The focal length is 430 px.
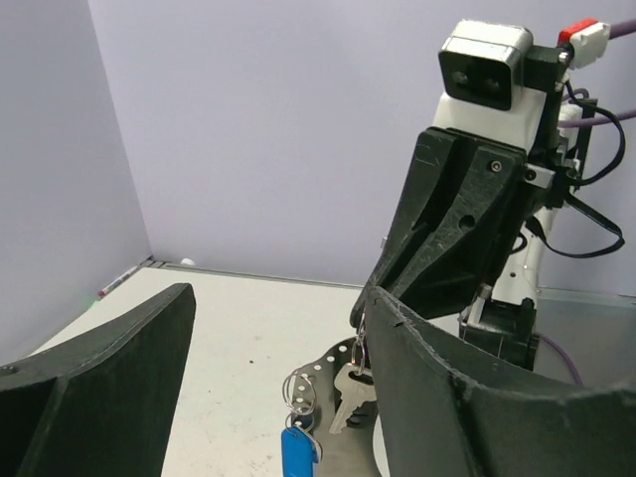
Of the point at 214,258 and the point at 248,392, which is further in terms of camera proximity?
the point at 214,258

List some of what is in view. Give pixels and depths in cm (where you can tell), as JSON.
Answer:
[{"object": "keys", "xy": [353, 391], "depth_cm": 22.8}, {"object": "blue tag", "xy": [299, 452]}]

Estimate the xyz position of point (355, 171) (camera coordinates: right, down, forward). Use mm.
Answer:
(70, -127, 826)

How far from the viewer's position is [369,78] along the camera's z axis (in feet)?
2.453

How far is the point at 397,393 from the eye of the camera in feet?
0.332

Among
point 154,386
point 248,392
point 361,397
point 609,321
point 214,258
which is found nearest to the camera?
point 154,386

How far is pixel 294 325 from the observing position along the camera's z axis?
0.752 metres

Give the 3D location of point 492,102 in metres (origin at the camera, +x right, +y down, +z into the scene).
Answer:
(0.094, -0.074, 0.239)

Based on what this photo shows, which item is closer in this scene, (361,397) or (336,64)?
(361,397)

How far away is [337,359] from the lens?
229 mm

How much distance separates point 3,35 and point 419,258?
790 millimetres

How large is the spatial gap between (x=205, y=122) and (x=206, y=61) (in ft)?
0.391

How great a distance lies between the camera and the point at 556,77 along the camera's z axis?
0.727 ft

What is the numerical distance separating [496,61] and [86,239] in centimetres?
87.6

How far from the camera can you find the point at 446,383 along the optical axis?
0.230 ft

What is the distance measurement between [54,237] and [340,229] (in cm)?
56.2

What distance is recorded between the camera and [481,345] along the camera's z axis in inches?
19.42

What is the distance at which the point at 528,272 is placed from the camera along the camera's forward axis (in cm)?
51.4
